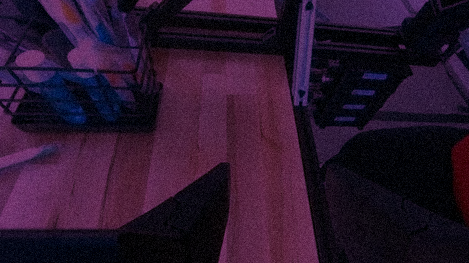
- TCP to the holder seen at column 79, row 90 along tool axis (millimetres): 171
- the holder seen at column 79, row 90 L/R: left
